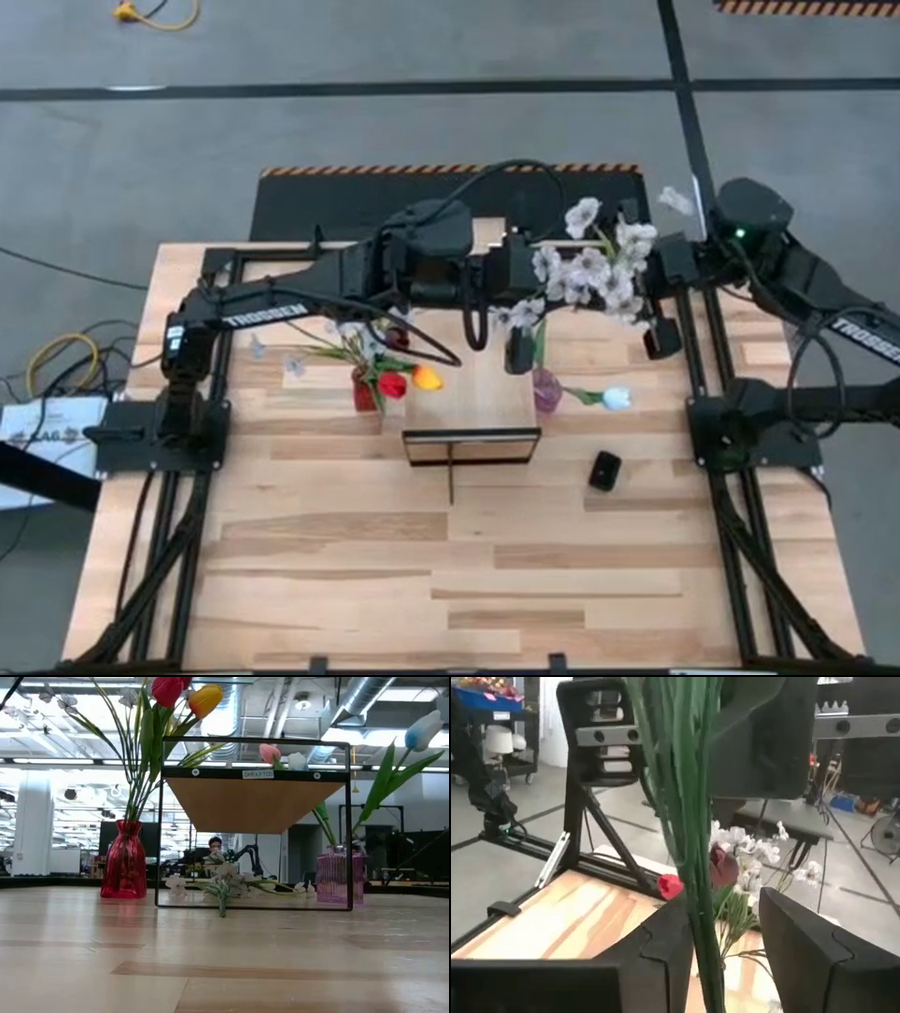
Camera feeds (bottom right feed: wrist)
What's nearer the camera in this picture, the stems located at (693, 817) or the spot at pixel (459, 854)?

The stems located at (693, 817)

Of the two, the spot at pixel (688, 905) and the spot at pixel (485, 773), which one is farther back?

The spot at pixel (485, 773)

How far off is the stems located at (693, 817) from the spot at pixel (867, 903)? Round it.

11 feet

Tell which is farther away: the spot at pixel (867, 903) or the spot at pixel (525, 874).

The spot at pixel (867, 903)

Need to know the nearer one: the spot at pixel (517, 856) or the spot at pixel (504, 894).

The spot at pixel (504, 894)

